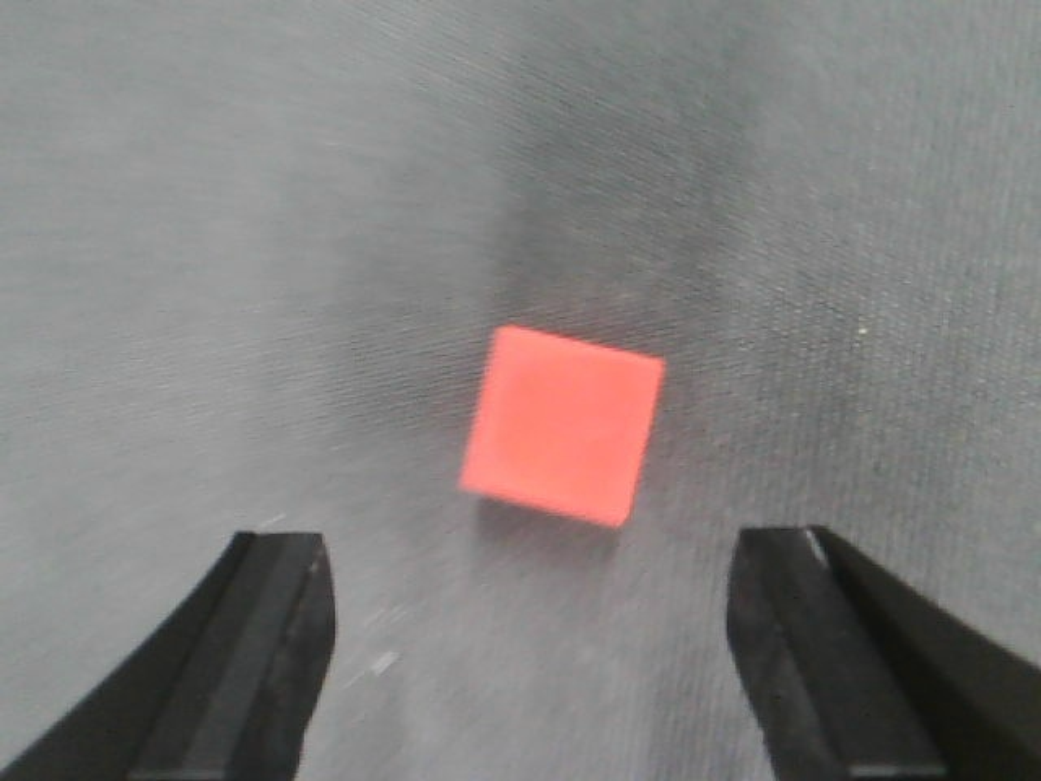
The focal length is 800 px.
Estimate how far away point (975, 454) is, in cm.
19.1
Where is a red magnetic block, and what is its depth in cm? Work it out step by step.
Pixel: (565, 410)
Edges: (479, 405), (645, 445)
Span in pixels = √((645 − 479)² + (445 − 405)²) = 171 px
Real span ≈ 3.5 cm
Depth = focal length × real span ÷ span in pixels = 800 × 3.5 ÷ 171 = 16.4 cm
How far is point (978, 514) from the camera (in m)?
0.191
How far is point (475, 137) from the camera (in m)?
0.200
